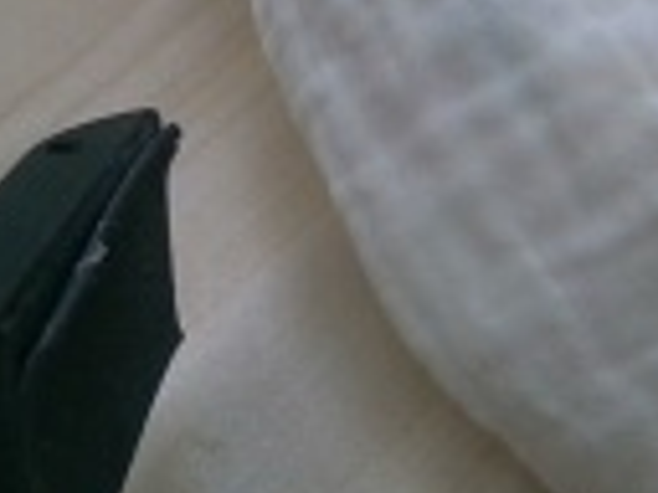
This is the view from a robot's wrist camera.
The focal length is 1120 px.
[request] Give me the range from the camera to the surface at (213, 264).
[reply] 14.4 centimeters
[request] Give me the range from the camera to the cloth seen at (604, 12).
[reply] 10.0 centimeters
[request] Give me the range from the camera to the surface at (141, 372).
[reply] 9.0 centimeters
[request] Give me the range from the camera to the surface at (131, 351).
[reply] 8.7 centimeters
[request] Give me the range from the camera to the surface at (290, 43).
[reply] 12.5 centimeters
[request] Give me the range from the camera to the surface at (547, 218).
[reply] 10.4 centimeters
